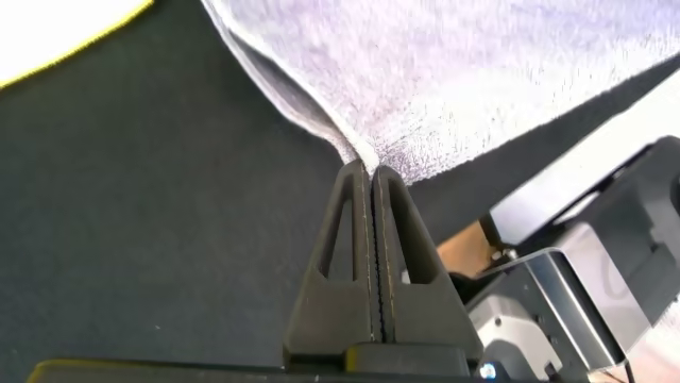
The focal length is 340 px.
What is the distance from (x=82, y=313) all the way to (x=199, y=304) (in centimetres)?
6.8

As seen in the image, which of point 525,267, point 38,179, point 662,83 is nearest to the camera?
point 38,179

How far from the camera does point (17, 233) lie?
201mm

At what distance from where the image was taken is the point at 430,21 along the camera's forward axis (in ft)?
0.70

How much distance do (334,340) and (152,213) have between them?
0.635ft

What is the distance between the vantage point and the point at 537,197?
360 millimetres

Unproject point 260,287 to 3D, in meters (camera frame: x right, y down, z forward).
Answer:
(-0.053, 0.071, 0.251)

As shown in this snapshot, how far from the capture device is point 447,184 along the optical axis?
0.31 meters

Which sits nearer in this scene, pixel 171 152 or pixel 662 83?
pixel 171 152

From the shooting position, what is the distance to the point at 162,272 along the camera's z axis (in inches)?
8.97

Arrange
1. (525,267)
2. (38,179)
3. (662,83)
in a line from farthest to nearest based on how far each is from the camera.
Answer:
(662,83), (525,267), (38,179)

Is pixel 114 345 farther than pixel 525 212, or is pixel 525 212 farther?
pixel 525 212

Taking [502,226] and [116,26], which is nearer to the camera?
[116,26]

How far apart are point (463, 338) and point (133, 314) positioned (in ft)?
0.73

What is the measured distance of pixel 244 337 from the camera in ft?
0.81

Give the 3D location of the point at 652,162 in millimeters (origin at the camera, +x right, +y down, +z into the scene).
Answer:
(362, -32, 385)

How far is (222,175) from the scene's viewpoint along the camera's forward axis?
0.792 feet

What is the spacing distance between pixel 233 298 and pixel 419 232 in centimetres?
18.6

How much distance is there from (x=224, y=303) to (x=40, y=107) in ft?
0.55

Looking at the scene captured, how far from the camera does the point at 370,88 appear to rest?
7.61 inches

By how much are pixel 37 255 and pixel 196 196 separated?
0.314 feet

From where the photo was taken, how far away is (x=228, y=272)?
243 millimetres

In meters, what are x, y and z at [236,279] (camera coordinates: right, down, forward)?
(-0.069, 0.063, 0.245)
